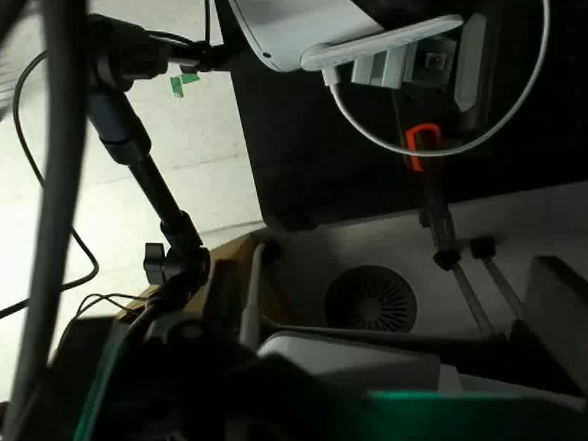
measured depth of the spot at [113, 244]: 5 feet.
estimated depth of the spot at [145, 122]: 4 feet.
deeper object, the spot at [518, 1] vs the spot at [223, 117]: The spot at [223, 117].
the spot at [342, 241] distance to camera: 4 feet.
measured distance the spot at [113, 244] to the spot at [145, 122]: 1 foot.
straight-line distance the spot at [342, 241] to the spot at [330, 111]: 3 feet.
